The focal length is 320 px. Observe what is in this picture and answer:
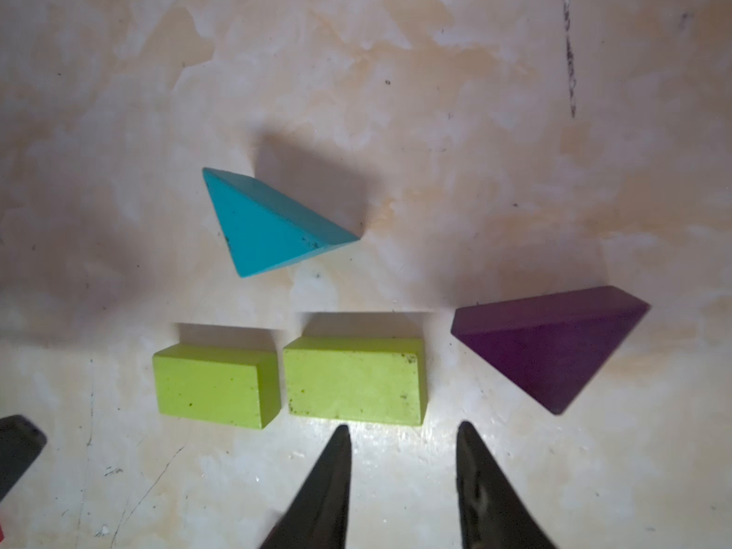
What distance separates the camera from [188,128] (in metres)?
0.16

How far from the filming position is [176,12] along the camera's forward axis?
5.99 inches

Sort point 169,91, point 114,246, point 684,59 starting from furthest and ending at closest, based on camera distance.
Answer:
point 114,246, point 169,91, point 684,59

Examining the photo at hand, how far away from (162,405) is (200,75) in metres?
0.15

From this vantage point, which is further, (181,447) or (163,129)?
(181,447)

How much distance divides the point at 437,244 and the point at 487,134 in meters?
0.04

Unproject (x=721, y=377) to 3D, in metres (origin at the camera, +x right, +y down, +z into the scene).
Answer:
(0.128, 0.034, 0.101)

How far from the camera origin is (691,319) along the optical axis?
0.333 feet

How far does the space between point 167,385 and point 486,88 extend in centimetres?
19.0

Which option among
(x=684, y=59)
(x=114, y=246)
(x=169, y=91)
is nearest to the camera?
(x=684, y=59)

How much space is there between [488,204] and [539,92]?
0.04 m

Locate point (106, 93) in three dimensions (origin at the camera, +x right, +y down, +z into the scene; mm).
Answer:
(-130, -86, 172)

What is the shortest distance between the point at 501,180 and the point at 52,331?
0.27 metres

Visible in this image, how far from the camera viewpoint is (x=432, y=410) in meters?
0.14

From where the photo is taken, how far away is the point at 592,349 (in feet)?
0.29

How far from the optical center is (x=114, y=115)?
0.566 feet

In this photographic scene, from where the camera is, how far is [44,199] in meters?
0.20

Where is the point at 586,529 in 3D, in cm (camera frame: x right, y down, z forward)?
(9.2, 9.9, 12.4)

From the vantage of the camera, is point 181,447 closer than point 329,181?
No

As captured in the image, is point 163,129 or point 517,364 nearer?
point 517,364

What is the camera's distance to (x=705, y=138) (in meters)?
0.09

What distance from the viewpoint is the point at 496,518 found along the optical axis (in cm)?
6.4

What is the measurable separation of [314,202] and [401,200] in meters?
0.04
